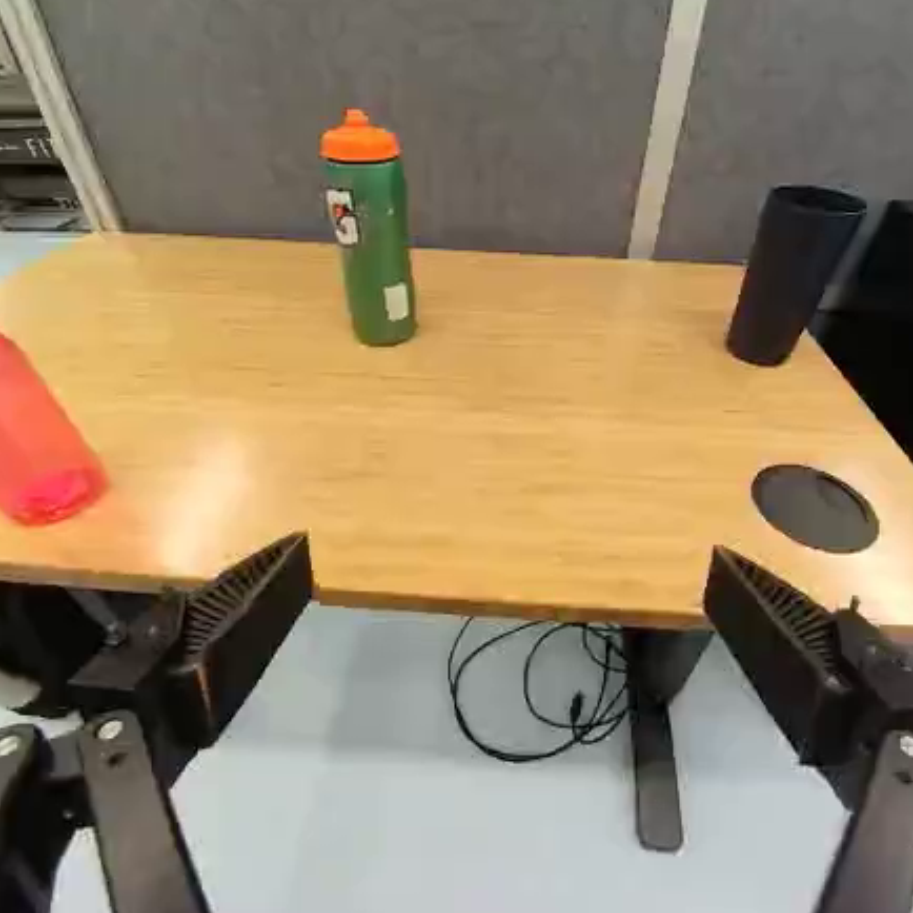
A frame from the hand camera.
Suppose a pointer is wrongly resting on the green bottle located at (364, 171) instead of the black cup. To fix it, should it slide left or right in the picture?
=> Right.
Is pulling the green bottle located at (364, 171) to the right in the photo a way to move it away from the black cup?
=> No.
